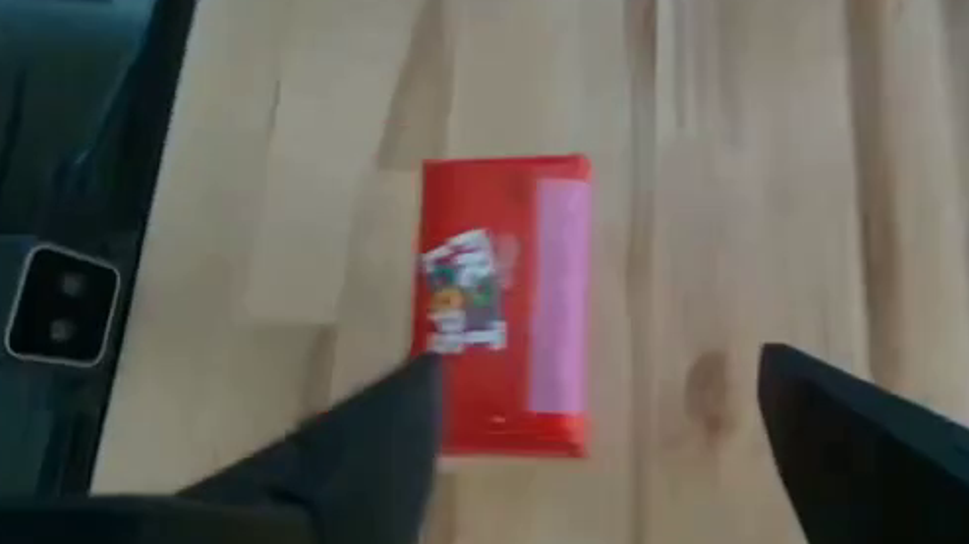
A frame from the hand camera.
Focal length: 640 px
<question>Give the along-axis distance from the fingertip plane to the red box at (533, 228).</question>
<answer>2.0 inches</answer>
